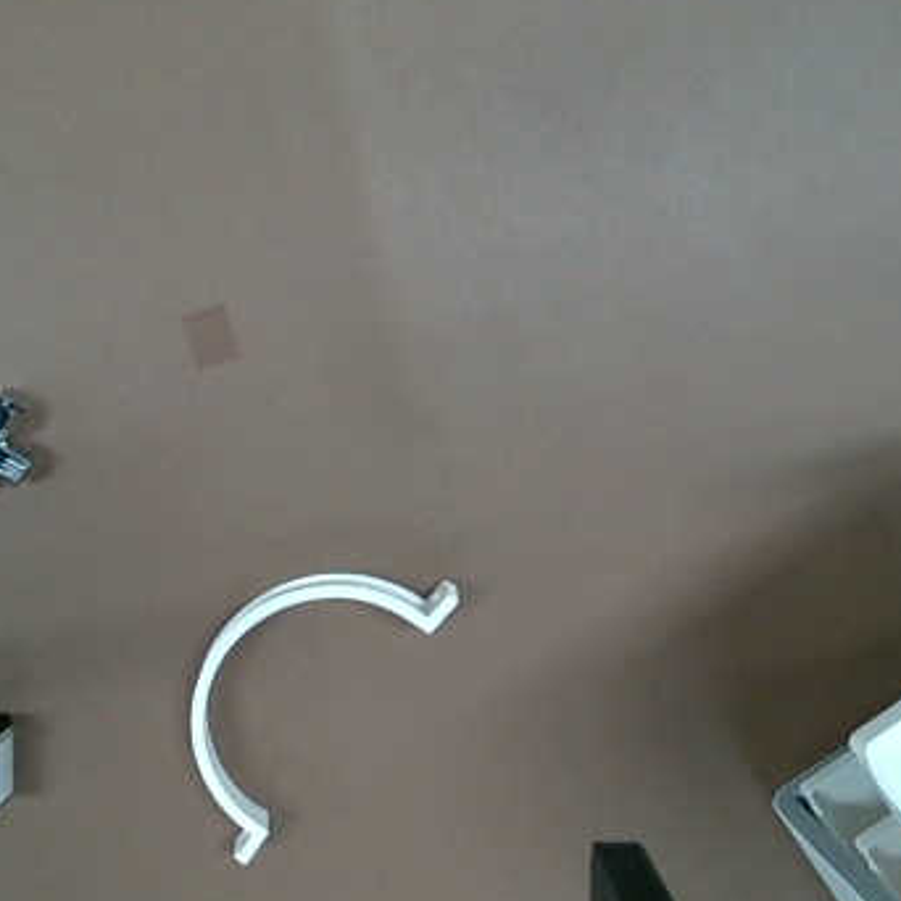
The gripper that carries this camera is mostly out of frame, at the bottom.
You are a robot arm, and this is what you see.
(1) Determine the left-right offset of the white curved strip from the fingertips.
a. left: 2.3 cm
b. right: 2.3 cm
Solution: b
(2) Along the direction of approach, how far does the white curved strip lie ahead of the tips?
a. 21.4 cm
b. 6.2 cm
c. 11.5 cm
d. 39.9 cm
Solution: d
